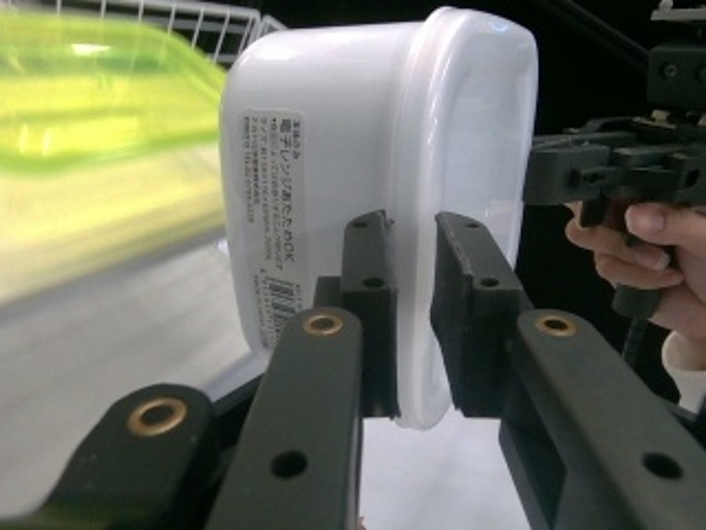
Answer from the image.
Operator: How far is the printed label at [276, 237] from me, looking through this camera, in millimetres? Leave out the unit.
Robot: 161
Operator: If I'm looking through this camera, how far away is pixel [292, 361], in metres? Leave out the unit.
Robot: 0.068
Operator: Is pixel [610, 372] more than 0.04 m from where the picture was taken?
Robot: Yes.
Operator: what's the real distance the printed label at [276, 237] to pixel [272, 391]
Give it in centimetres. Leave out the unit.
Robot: 10.3
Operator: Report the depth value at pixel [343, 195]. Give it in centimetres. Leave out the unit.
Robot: 13.7
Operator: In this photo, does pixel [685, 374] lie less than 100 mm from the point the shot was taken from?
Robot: No.
